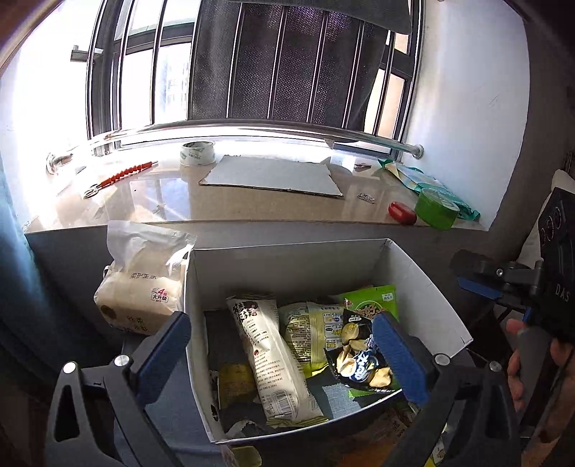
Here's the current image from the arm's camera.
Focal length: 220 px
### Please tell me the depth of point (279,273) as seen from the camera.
I'd estimate 288 millimeters.

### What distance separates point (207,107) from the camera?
About 545 millimeters from the camera.

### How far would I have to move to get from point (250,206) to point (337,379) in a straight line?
It comes to 282 millimeters.

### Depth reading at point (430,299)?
Point (430,299) sits about 240 millimeters away.

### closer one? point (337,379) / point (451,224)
It looks like point (337,379) is nearer.

